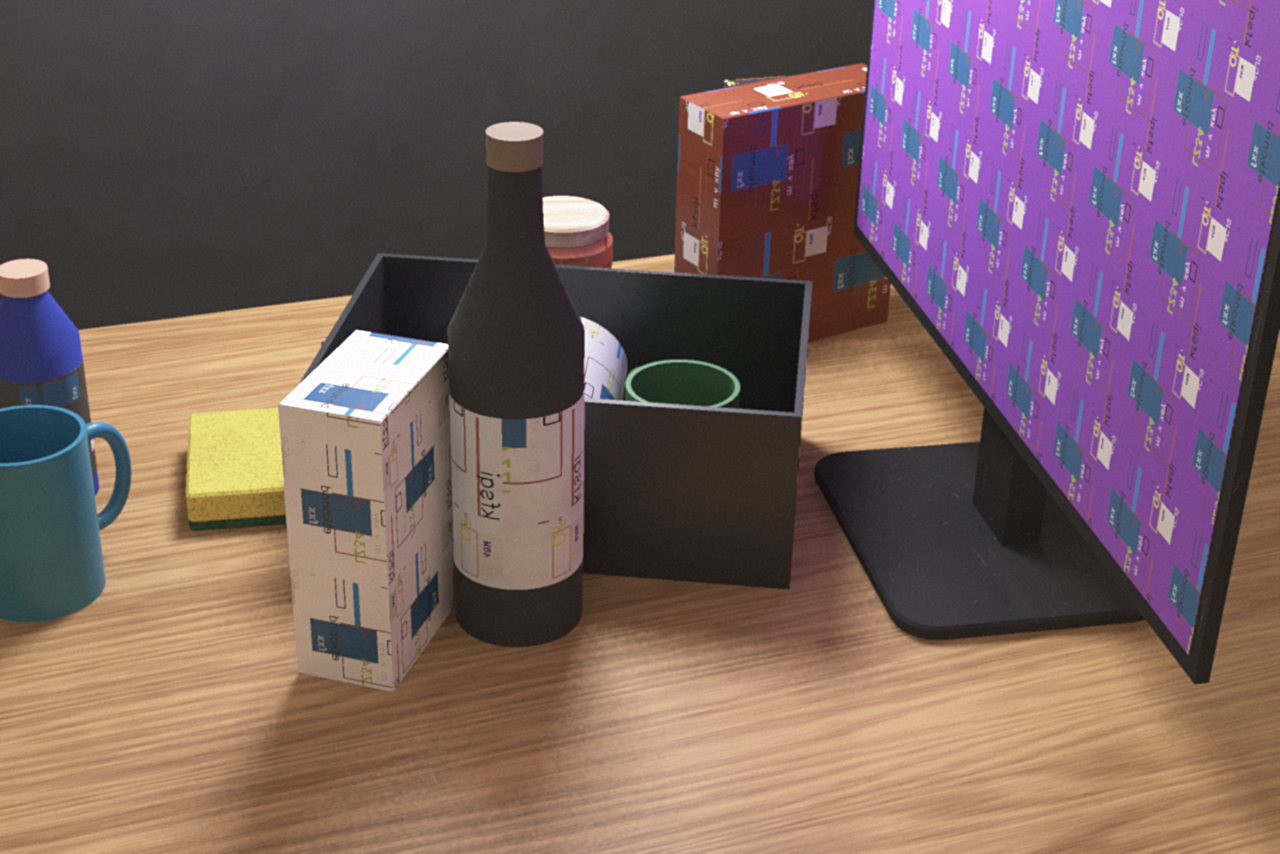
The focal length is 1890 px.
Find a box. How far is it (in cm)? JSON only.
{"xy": [780, 192], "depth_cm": 139.3}
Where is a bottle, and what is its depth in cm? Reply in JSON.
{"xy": [517, 417], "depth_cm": 102.8}
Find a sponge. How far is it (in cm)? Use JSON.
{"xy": [234, 470], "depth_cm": 122.0}
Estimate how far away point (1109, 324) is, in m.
0.99
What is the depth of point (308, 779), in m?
0.99
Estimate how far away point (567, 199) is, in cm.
135.2
